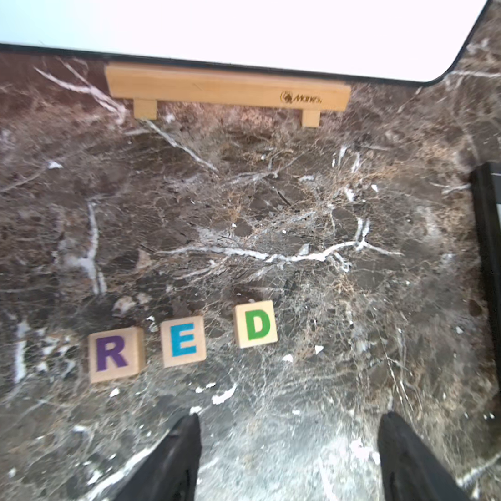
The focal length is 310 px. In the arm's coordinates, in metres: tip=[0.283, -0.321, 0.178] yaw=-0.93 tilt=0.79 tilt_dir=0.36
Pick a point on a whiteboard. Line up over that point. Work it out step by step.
Whiteboard: pixel (186, 17)
Going straight down, the gripper lands at: (232, 378)
Gap right in the image ≈ -0.050 m
Gap up in the image ≈ 0.232 m
Image right, in the arm's axes = (cos(yaw), sin(yaw)) = (cos(-0.93), sin(-0.93)) = (0.598, -0.802)
Image up, in the arm's axes = (-sin(yaw), cos(yaw)) = (0.802, 0.598)
Move = gap right · image right + gap up · image up = -0.050 · (0.598, -0.802) + 0.232 · (0.802, 0.598) = (0.156, 0.179) m
New position = tip + move = (0.283, -0.321) + (0.156, 0.179) = (0.439, -0.142) m
Distance to move = √(0.156² + 0.179²) = 0.237 m
Lined up before moving (within 0.02 m)? 0.237 ≥ 0.02, so no
